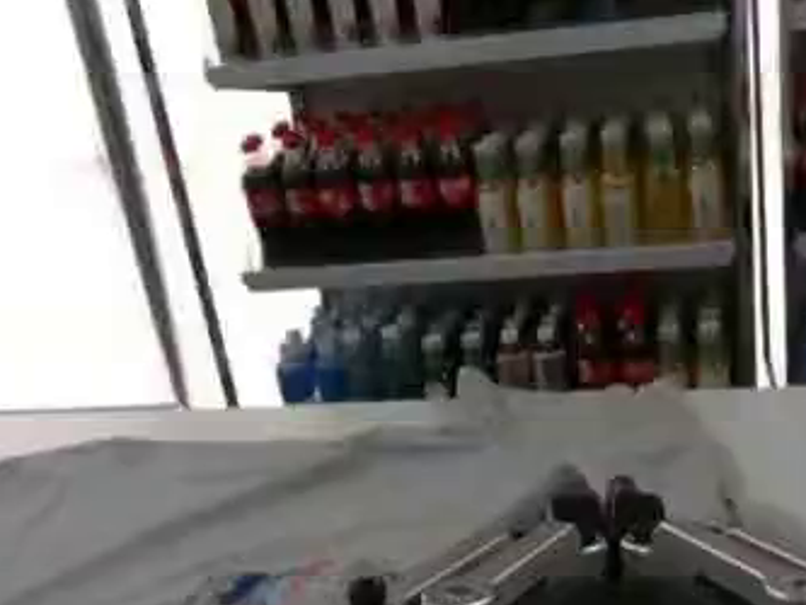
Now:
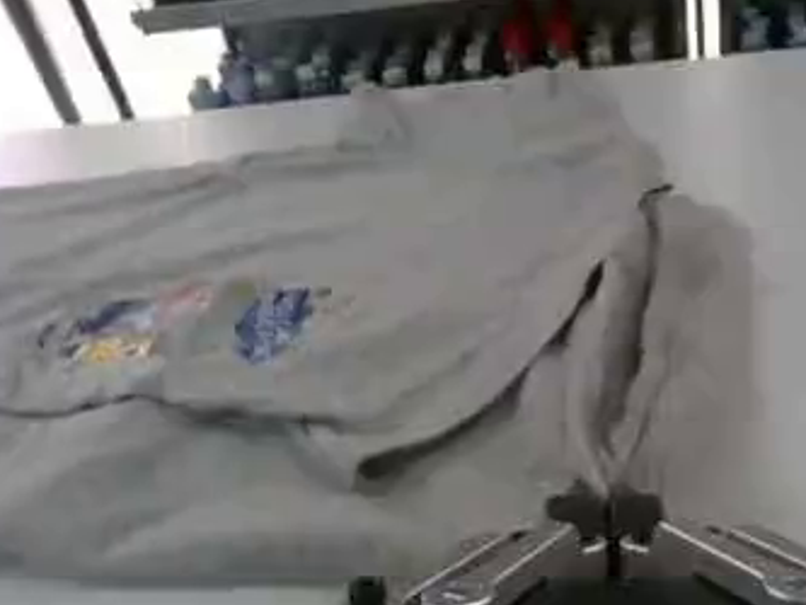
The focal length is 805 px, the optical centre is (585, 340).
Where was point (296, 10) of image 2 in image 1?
[390, 278]
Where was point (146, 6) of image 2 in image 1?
[256, 268]
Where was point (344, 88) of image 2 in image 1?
[422, 350]
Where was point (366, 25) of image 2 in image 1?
[450, 290]
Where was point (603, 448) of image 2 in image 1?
out of view
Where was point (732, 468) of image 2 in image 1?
out of view
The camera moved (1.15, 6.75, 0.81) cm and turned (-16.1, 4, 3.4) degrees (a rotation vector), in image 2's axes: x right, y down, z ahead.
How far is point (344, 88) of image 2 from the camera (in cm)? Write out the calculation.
In image 1: (422, 350)
Lens distortion: small
Corrected for the turn = (422, 350) rotated by (16.1, -4, -3.4) degrees = (349, 129)
Parallax in y = 129 − 88 = 41 px
Pixels from centre = 129 − 340 = -211 px
Depth = (focal length × move down − pixels from centre × move ahead) ÷ parallax = (805 × 6.75 − (-211) × 0.81) ÷ 41 = (5433.75 − (-170.91)) ÷ 41 = 5604.66 ÷ 41 = 136.7 cm
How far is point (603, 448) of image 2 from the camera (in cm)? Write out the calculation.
In image 1: out of view, so can't triangulate
Estimated depth ≈ 28.7 cm
